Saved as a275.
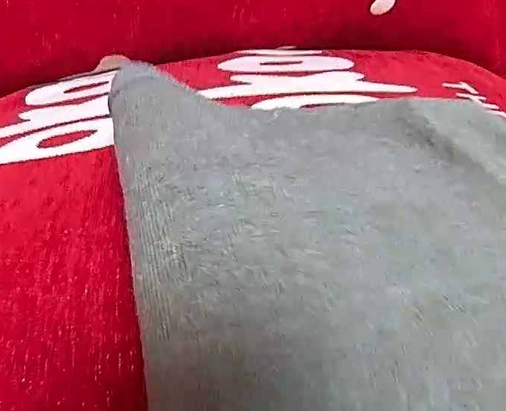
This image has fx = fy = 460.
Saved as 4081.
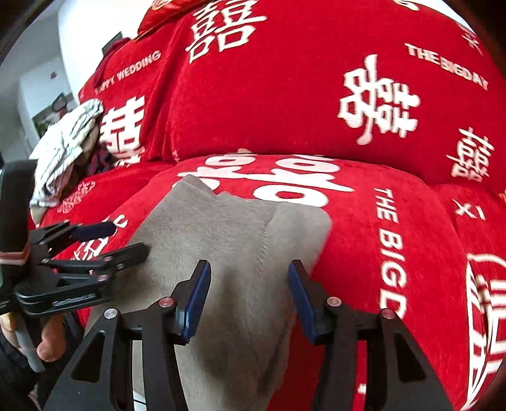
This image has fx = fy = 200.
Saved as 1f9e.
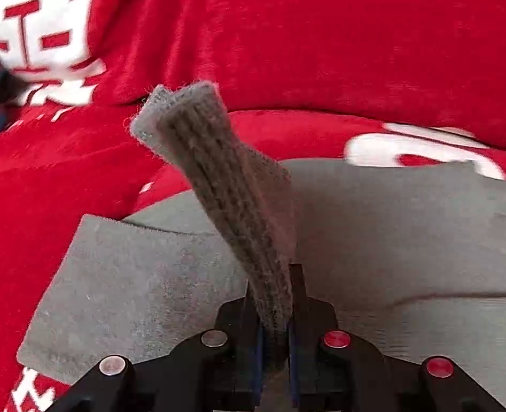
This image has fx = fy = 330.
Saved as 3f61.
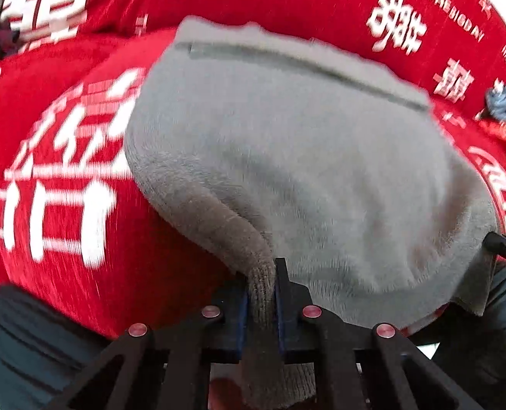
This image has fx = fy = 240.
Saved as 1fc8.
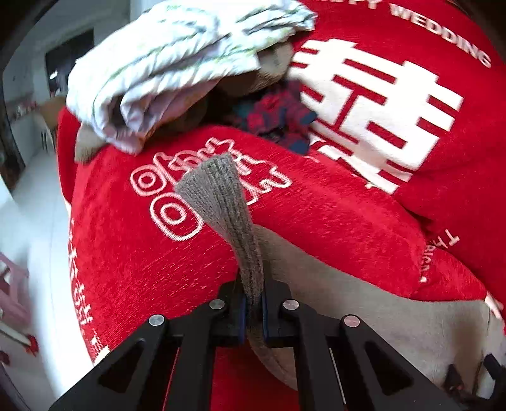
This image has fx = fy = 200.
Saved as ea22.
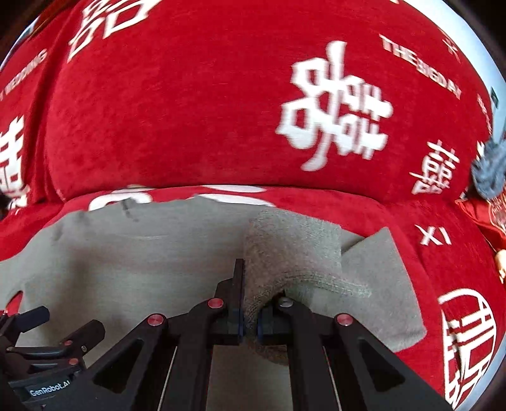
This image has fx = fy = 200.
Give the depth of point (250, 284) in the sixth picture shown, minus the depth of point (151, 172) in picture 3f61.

-5.0 centimetres

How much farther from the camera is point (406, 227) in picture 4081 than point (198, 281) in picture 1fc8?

5.5 centimetres

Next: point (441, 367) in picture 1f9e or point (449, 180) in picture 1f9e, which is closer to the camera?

point (441, 367) in picture 1f9e

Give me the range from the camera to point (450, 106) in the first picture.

25.3 centimetres

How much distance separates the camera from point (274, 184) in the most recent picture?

32.3 centimetres

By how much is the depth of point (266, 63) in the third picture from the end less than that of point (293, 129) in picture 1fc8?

7.5 centimetres

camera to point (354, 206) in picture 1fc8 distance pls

23.9 centimetres

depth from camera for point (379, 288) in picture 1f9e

17.5 centimetres

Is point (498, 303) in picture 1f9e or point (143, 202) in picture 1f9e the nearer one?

point (498, 303) in picture 1f9e

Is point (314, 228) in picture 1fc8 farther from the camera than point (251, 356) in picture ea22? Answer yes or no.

yes

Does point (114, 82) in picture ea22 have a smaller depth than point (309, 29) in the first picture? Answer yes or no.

yes

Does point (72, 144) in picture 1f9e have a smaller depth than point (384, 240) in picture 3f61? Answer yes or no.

no

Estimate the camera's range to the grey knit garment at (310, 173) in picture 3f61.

17.3 centimetres

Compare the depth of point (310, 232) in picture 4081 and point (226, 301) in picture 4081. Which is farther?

point (310, 232) in picture 4081

